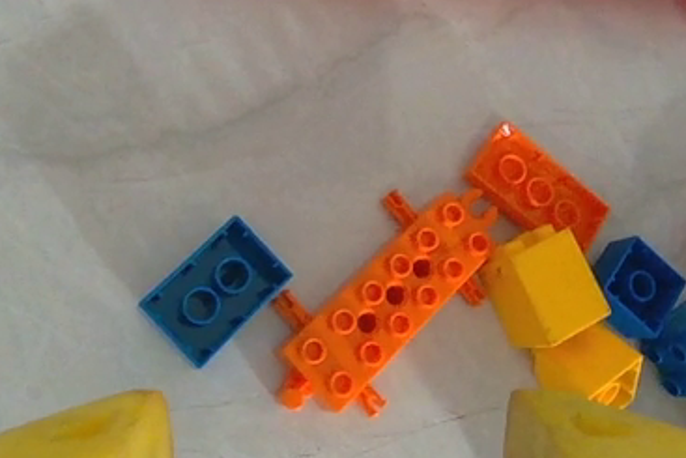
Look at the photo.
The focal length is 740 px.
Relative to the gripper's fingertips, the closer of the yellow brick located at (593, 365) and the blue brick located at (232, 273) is the blue brick.
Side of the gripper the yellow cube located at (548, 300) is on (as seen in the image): right
